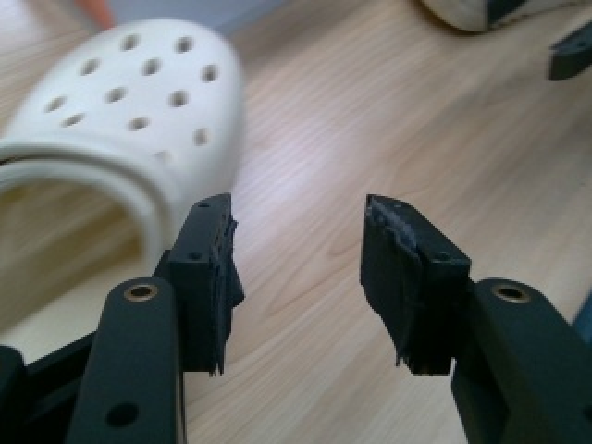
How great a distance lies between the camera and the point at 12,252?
182 millimetres

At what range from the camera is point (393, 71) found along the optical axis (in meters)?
0.304

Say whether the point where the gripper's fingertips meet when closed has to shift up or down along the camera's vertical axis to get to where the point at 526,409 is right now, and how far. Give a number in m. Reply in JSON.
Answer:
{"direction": "down", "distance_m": 0.022}

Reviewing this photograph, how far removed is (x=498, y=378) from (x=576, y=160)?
31.7cm

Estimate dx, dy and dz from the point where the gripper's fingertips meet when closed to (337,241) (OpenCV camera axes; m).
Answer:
(0.024, 0.009, 0.122)

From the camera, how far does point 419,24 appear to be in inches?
13.21

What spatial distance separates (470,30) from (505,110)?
0.247 ft

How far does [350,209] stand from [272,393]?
11.3 cm

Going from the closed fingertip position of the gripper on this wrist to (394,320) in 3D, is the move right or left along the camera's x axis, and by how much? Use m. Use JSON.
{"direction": "right", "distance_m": 0.021}

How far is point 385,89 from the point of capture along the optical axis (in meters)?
0.295

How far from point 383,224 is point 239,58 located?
215mm

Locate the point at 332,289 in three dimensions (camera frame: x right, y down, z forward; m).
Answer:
(0.019, 0.037, 0.221)

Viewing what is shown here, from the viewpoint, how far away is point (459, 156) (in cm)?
28.7

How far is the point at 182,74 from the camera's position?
191 millimetres

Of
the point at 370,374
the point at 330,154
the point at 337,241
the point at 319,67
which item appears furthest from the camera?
the point at 319,67

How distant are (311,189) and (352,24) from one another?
0.508ft

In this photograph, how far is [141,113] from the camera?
176 millimetres

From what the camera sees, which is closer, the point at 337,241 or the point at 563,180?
the point at 337,241

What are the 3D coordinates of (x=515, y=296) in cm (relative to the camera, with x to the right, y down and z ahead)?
(3.8, 1.3, 7.4)

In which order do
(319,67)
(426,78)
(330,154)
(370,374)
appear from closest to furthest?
1. (370,374)
2. (330,154)
3. (319,67)
4. (426,78)

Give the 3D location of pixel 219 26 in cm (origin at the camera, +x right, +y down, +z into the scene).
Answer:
(-5.3, -13.5, 27.2)

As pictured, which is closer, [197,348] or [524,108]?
[197,348]

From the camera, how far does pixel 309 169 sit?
0.249 metres

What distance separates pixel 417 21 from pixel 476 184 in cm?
15.1

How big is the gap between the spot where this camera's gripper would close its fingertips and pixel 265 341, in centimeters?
10.6

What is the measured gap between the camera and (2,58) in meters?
0.223

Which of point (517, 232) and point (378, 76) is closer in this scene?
point (517, 232)
